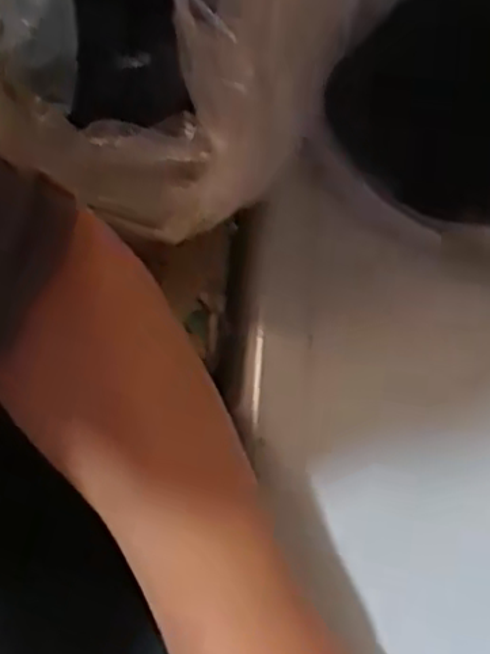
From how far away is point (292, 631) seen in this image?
333mm

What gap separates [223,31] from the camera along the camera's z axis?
0.439 meters

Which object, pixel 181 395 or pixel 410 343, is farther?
pixel 410 343

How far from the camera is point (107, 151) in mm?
464

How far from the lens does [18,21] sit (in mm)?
477

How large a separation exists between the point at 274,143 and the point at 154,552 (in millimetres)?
234

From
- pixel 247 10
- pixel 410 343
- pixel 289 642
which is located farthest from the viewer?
pixel 410 343

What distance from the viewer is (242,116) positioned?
45.5cm

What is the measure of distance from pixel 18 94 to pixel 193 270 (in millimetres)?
137

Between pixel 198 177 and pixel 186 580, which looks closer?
pixel 186 580

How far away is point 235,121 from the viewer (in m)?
0.451

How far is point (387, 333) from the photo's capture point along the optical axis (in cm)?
51.0

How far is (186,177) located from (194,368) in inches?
5.16

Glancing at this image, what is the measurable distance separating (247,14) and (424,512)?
1.047ft

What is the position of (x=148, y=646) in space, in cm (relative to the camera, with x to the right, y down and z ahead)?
(-4.5, 14.9, 41.0)

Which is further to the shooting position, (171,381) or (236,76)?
(236,76)

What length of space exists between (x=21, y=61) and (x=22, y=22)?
0.112 feet

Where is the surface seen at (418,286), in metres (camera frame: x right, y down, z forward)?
(0.102, -0.024, 0.511)

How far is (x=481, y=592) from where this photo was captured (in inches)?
21.88

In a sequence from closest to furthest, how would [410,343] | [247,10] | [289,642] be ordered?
[289,642] < [247,10] < [410,343]

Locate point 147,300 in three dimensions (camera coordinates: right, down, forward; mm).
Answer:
(-43, -12, 378)

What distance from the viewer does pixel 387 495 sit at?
55.5 cm

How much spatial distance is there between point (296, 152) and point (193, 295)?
0.330 ft
